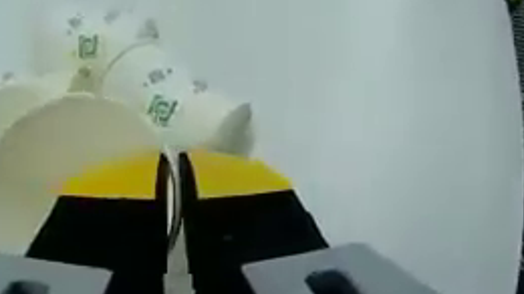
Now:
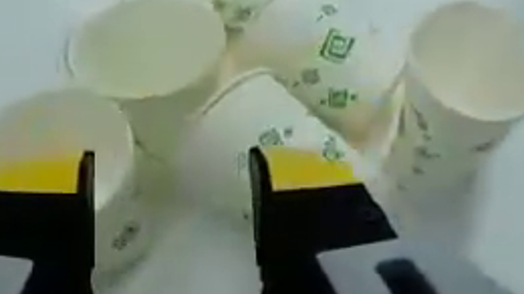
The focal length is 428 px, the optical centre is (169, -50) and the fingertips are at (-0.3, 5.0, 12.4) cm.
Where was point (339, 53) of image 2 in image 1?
[164, 117]
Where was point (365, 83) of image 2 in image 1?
[191, 139]
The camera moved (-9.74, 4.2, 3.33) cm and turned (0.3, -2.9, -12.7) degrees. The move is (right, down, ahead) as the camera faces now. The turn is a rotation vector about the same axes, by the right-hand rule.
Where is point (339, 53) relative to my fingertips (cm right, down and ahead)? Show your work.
In image 1: (164, 117)
Lens distortion: too large to triangulate
Depth by eye ≈ 20.2 cm
Right of the camera ≈ 8.7 cm
Down from the camera ≈ 5.2 cm
From the fingertips = (right, down, depth) - fingertips = (8.7, 5.2, 20.2) - (-0.3, 5.0, 12.4) = (9.0, 0.2, 7.8) cm
If I closed now, would that point be between the fingertips? no
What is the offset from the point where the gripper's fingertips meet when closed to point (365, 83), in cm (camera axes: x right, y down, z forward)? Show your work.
In image 1: (191, 139)
Lens distortion: too large to triangulate
Depth by eye ≈ 19.1 cm
Right of the camera ≈ 9.8 cm
Down from the camera ≈ 6.7 cm
From the fingertips = (right, down, depth) - fingertips = (9.8, 6.7, 19.1) - (-0.3, 5.0, 12.4) = (10.1, 1.7, 6.7) cm
If I closed now, would that point be between the fingertips? no
